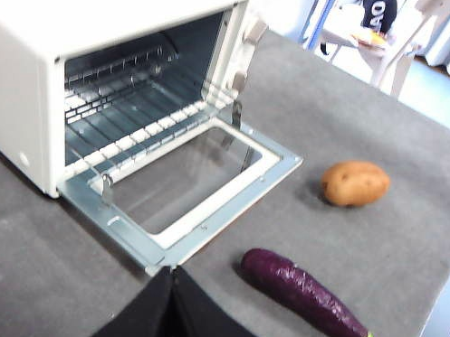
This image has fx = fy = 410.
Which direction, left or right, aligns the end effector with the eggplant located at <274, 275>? right
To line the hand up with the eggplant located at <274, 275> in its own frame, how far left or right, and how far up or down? 108 millimetres to the right; 160 millimetres down
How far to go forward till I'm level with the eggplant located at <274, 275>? 275 millimetres
